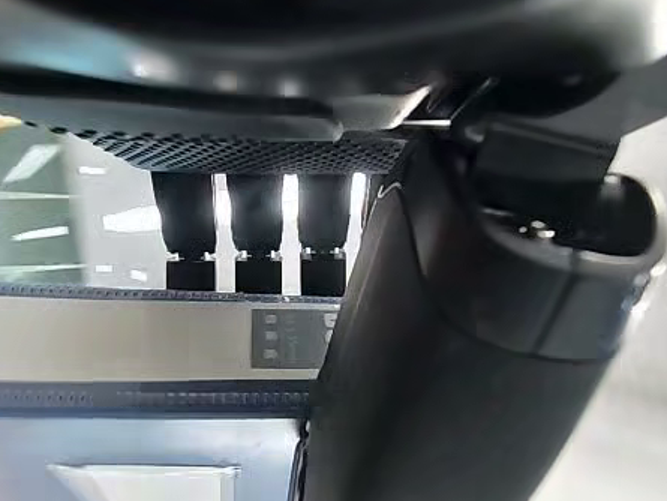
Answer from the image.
**Question:** How far from the camera would you say pixel (174, 341) is?
**Answer:** About 11.1 centimeters.

**Question:** What's the range from the camera to pixel (243, 422)?
**Answer:** About 10.3 centimeters.

**Question:** Which is closer to where the photo was taken from, pixel (117, 432) or pixel (197, 273)?
**Answer:** Pixel (117, 432).

**Question:** From the camera, how far is pixel (415, 137)?
**Answer:** About 6.5 centimeters.

**Question:** Compute the depth of pixel (71, 392) in camera coordinates.
**Answer:** About 10.0 centimeters.

**Question:** Please report the distance between the lens and pixel (571, 222).
**Answer:** About 6.1 centimeters.

**Question:** Estimate how far pixel (243, 422) lies from pixel (197, 273) in the physical scene.
**Answer:** About 6.0 centimeters.

